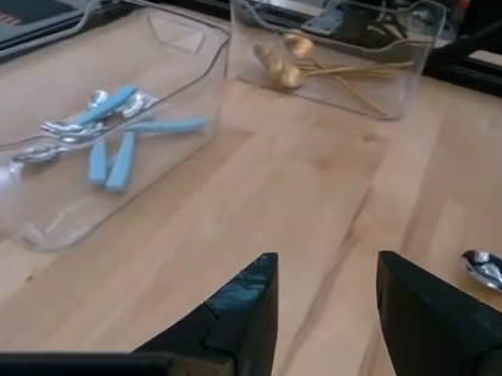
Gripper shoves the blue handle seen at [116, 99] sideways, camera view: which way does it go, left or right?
left

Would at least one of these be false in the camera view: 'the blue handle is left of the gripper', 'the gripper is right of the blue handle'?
no

